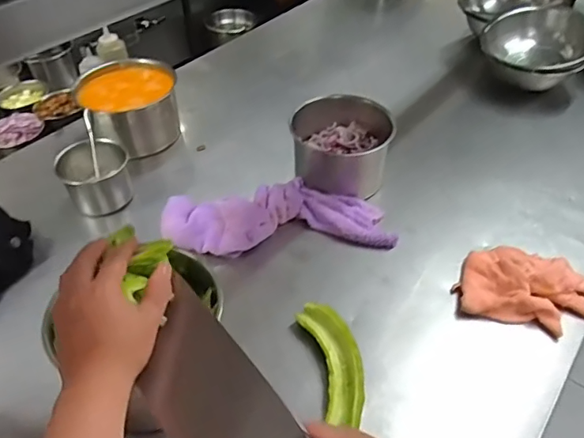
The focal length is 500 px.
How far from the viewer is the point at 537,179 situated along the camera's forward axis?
2.859 ft

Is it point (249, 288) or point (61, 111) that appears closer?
point (249, 288)

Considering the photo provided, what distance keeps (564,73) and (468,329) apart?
0.667 meters

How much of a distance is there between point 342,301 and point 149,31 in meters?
1.729

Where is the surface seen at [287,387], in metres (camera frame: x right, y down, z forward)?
(-0.006, 0.207, 0.608)

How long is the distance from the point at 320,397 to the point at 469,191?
0.445m

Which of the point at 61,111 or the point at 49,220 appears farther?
the point at 61,111

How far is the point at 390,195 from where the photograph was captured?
84.5 cm

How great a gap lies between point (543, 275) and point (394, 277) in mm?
201

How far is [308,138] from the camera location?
0.925 m

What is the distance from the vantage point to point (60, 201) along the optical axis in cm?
86.6

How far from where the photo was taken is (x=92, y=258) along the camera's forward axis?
18.32 inches

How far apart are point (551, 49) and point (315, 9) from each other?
2.328 ft

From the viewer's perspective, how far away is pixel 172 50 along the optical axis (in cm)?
215.4

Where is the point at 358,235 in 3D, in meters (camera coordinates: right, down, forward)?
(0.104, 0.027, 0.782)

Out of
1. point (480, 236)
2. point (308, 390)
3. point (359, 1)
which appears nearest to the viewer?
point (308, 390)

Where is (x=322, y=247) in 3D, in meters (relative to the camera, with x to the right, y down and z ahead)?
(0.048, 0.046, 0.791)

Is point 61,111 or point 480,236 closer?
point 480,236

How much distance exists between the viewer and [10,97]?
1.165 metres

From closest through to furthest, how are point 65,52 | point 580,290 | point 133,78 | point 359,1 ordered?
point 580,290
point 133,78
point 65,52
point 359,1

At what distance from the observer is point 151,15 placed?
1.991 meters

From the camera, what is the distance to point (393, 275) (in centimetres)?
73.6

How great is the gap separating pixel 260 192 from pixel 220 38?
156.2cm
